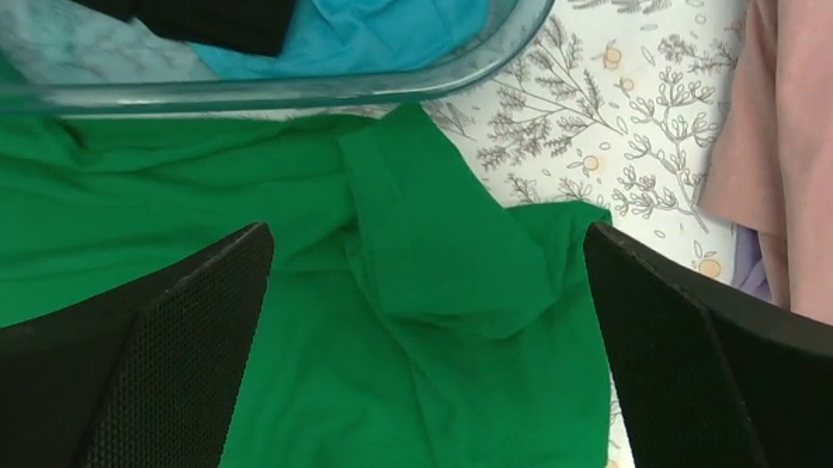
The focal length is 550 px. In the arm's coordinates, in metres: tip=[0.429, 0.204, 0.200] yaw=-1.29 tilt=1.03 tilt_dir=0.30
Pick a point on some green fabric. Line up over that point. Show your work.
Green fabric: pixel (429, 359)
Spot straight below the gripper: (437, 243)
Offset right in the image ≈ -0.005 m
Offset up in the image ≈ -0.065 m
Image right, in the arm's axes = (cos(yaw), sin(yaw)) = (cos(-1.29), sin(-1.29)) = (0.277, -0.961)
Image up, in the arm's axes = (-sin(yaw), cos(yaw)) = (0.961, 0.277)
Move = offset right × image right + offset up × image up = -0.005 × (0.277, -0.961) + (-0.065) × (0.961, 0.277) = (-0.064, -0.013) m
New position = tip + move = (0.429, 0.204) + (-0.064, -0.013) = (0.365, 0.191) m
Length of the move = √((-0.064)² + (-0.013)²) = 0.065 m
Lined up already (within 0.02 m)? 0.065 ≥ 0.02, so no
